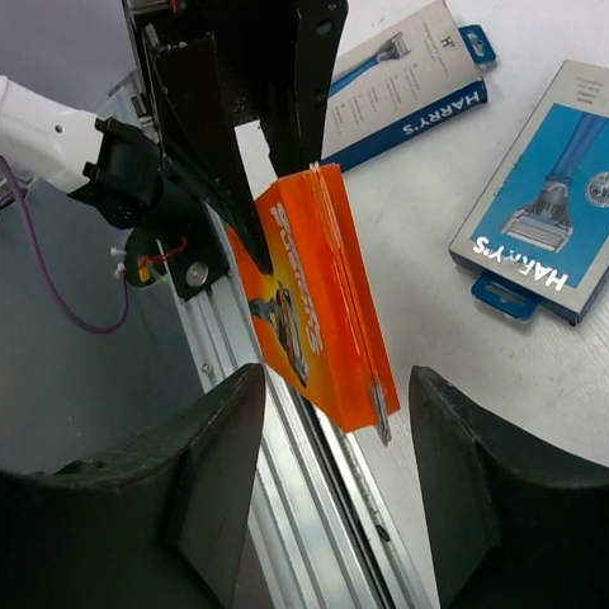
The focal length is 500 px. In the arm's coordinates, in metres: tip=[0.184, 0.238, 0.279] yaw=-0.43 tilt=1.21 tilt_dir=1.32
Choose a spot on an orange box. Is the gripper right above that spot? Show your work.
Orange box: pixel (316, 324)
Spot straight below the gripper: (376, 383)
Gap right in the picture ≈ -0.020 m
Gap up in the picture ≈ 0.023 m
Picture right, in the arm's axes = (cos(yaw), sin(yaw)) = (cos(-0.43), sin(-0.43)) = (0.909, -0.417)
Picture up, in the arm's axes = (-sin(yaw), cos(yaw)) = (0.417, 0.909)
Move = gap right × picture right + gap up × picture up = -0.020 × (0.909, -0.417) + 0.023 × (0.417, 0.909) = (-0.009, 0.029) m
New position = tip + move = (0.184, 0.238) + (-0.009, 0.029) = (0.175, 0.267) m
Distance to move = √((-0.009)² + 0.029²) = 0.030 m
Lined up (within 0.02 m)? 0.030 ≥ 0.02, so no
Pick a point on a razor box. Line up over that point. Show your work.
Razor box: pixel (550, 227)
Spot straight below the gripper: (376, 383)
Gap right in the picture ≈ 0.064 m
Gap up in the picture ≈ 0.141 m
Picture right, in the arm's axes = (cos(yaw), sin(yaw)) = (cos(-0.43), sin(-0.43)) = (0.909, -0.417)
Picture up, in the arm's axes = (-sin(yaw), cos(yaw)) = (0.417, 0.909)
Move = gap right × picture right + gap up × picture up = 0.064 × (0.909, -0.417) + 0.141 × (0.417, 0.909) = (0.117, 0.101) m
New position = tip + move = (0.184, 0.238) + (0.117, 0.101) = (0.301, 0.339) m
Distance to move = √(0.117² + 0.101²) = 0.155 m
Lined up before the move (within 0.02 m)? 0.155 ≥ 0.02, so no
